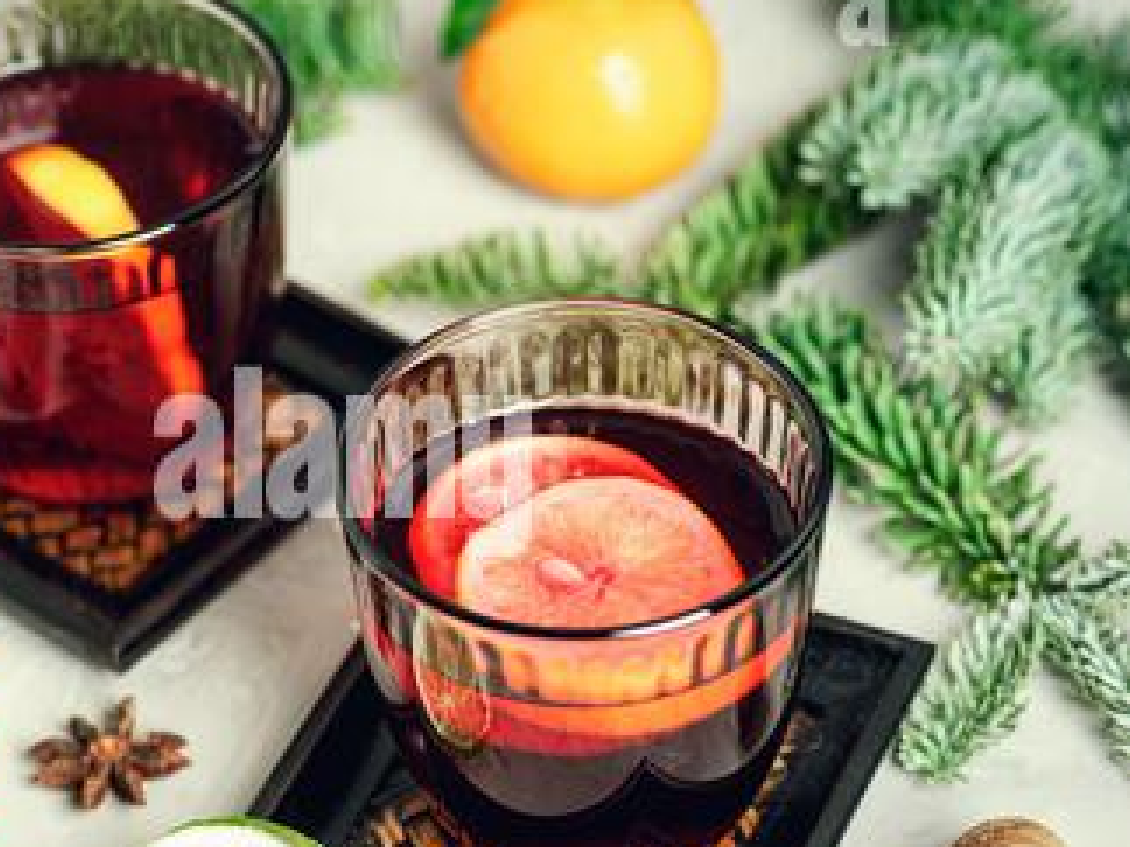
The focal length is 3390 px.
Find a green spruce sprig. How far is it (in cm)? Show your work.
Location: (673, 267)
Edges: (372, 295), (869, 215)
Span in the image = √((869 - 372)² + (295 - 215)²) = 503 px
Actual span ≈ 11.0 cm
Depth = focal length · actual span / span in the image = 3390 · 11.0 / 503 = 74.1 cm
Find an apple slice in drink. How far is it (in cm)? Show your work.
Location: (599, 593)
Edges: (460, 600), (788, 635)
Span in the image = √((788 - 460)² + (635 - 600)²) = 330 px
Actual span ≈ 5.8 cm
Depth = focal length · actual span / span in the image = 3390 · 5.8 / 330 = 59.6 cm
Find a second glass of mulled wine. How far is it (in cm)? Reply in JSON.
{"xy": [585, 575], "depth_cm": 60.2}
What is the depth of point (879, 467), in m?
0.69
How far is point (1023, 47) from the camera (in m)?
0.77
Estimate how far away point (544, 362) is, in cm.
64.1
